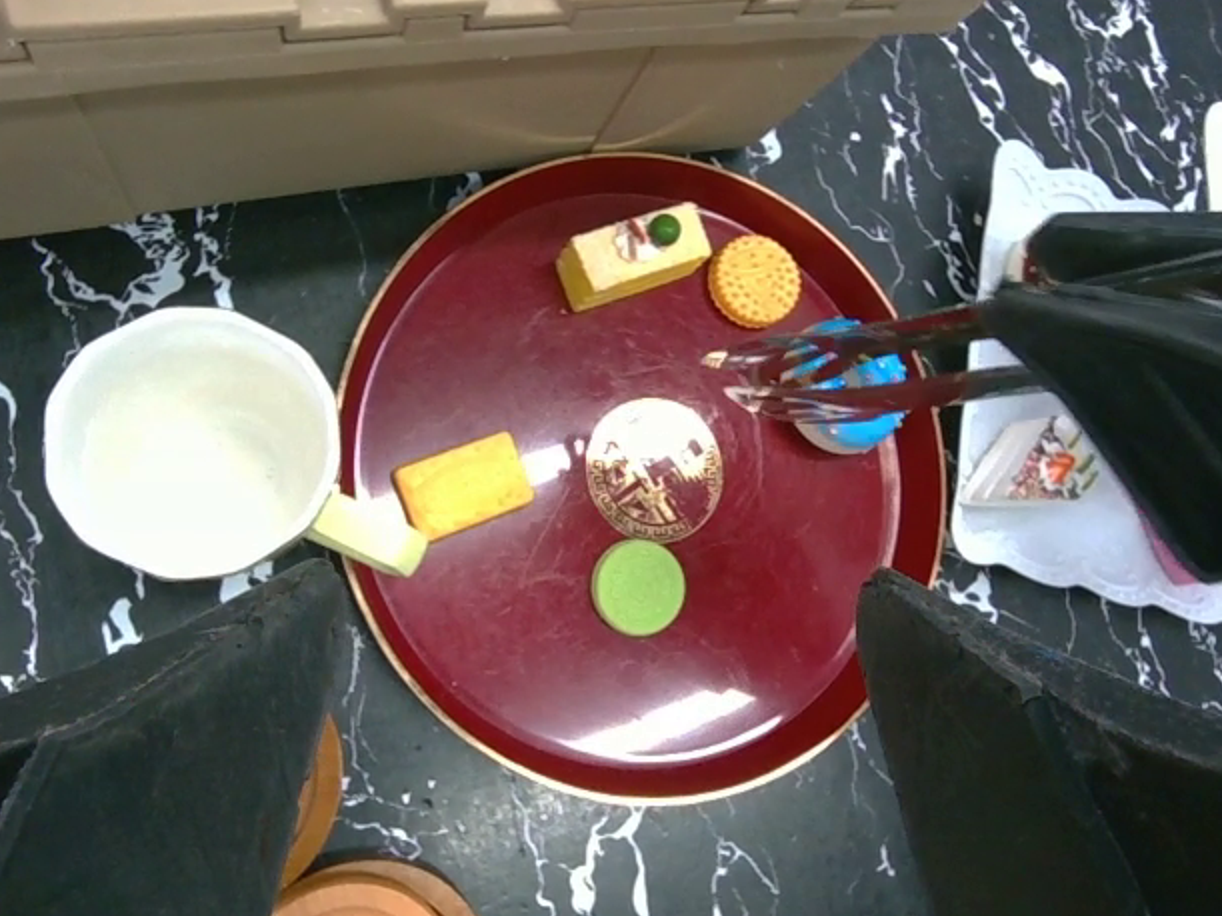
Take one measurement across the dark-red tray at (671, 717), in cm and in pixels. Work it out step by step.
Real size ≈ 30.0 cm
Opposite edges: (642, 154), (642, 800)
Size in pixels = 800 − 154 = 646 px
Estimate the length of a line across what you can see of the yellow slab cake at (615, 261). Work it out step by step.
Real size ≈ 7.1 cm
Opposite edges: (560, 280), (704, 232)
Size in pixels = √((704 − 560)² + (280 − 232)²) = 152 px
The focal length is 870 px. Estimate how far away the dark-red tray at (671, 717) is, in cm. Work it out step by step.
Distance from the camera = focal length × real size ÷ size in pixels = 870 × 30.0 ÷ 646 = 40.4 cm
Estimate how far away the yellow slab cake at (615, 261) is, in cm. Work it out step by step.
Distance from the camera = focal length × real size ÷ size in pixels = 870 × 7.1 ÷ 152 = 40.6 cm
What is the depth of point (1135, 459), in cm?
19.2
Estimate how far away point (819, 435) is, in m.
0.429
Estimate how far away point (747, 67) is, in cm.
35.2
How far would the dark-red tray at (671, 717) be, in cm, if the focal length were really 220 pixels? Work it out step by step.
Distance from the camera = focal length × real size ÷ size in pixels = 220 × 30.0 ÷ 646 = 10.2 cm
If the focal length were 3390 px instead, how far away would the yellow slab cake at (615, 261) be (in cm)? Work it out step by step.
Distance from the camera = focal length × real size ÷ size in pixels = 3390 × 7.1 ÷ 152 = 158.3 cm
